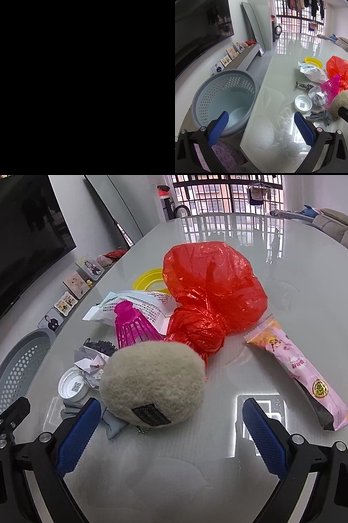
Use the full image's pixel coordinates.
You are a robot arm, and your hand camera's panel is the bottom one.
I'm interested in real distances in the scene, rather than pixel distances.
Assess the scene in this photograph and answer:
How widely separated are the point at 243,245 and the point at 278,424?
0.41 metres

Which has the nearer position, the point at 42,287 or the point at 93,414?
the point at 93,414

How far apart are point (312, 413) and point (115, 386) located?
15.7 cm

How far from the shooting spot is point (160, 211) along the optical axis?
1.73 meters

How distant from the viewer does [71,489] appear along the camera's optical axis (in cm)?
10.2

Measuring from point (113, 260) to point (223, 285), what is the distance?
63.86 inches

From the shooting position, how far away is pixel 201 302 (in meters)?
0.15

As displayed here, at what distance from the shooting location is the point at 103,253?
1.52 metres

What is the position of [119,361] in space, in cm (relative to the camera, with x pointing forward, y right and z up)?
(10.2, -3.2, -0.8)

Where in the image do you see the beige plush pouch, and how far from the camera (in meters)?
(151, 380), 0.093 meters

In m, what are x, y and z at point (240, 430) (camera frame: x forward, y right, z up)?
(0.120, 0.052, -0.062)

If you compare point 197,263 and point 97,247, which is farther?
point 97,247

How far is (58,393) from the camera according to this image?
17.5 cm

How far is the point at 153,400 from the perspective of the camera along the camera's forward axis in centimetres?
9.6

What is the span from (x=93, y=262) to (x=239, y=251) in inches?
52.98

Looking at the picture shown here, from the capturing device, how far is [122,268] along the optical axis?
0.37 meters

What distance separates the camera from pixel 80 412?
8.6cm

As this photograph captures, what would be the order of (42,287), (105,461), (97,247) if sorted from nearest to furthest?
(105,461), (42,287), (97,247)
